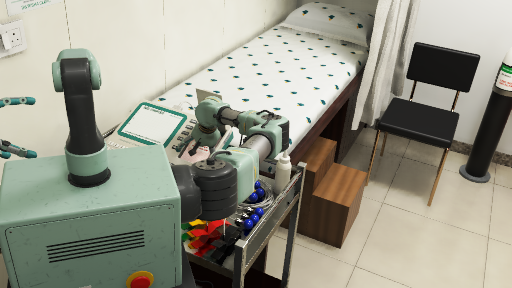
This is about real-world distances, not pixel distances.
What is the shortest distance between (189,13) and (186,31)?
8.5 centimetres

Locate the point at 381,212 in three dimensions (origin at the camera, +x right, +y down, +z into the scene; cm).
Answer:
(73.9, 40.3, 285.0)

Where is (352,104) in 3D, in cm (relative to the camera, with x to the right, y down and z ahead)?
(58.8, -24.1, 294.8)

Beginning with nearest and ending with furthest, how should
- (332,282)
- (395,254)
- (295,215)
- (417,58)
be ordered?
(295,215) < (332,282) < (395,254) < (417,58)

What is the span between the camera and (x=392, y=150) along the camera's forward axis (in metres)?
3.469

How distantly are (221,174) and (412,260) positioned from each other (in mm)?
1939

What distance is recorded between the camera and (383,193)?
9.886ft

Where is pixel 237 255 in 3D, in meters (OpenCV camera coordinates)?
(-0.050, 0.299, 1.298)

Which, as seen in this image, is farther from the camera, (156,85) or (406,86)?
(406,86)

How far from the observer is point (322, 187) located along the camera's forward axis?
2.537 meters

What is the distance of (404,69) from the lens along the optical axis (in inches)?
125.51

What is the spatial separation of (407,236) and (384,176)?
57.8cm

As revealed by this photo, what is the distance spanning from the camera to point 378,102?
295.2cm

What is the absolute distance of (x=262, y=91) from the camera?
2.330 meters

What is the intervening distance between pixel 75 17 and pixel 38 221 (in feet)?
3.693

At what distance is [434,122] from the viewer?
286.0cm

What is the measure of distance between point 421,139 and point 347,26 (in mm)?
844

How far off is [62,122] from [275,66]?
1229mm

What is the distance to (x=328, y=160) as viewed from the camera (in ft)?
8.574

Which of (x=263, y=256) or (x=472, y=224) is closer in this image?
(x=263, y=256)

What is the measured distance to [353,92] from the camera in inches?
112.96

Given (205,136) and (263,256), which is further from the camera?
(263,256)

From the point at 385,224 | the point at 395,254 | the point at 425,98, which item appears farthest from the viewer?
the point at 425,98
